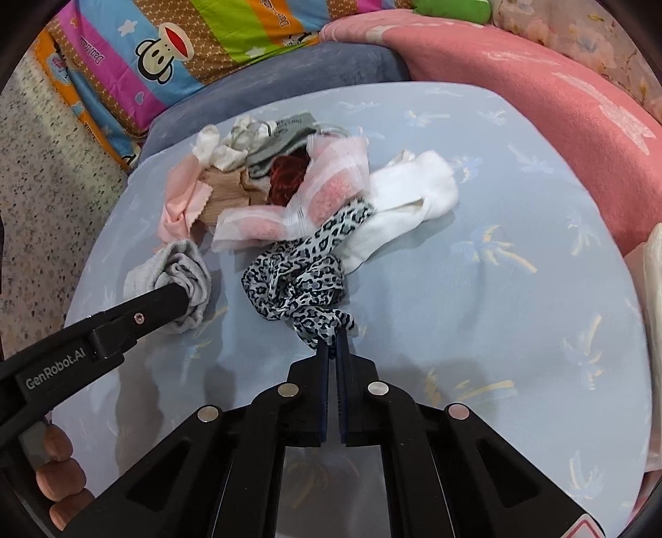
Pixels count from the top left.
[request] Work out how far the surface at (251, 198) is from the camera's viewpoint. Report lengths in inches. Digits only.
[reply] 7
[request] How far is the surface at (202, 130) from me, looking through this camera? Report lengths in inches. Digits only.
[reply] 6
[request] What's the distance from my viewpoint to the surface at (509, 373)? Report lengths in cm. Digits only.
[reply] 10
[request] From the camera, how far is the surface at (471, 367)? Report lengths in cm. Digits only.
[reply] 11
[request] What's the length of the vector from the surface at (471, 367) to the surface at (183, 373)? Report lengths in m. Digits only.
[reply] 0.18
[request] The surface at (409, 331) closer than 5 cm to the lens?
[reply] No.
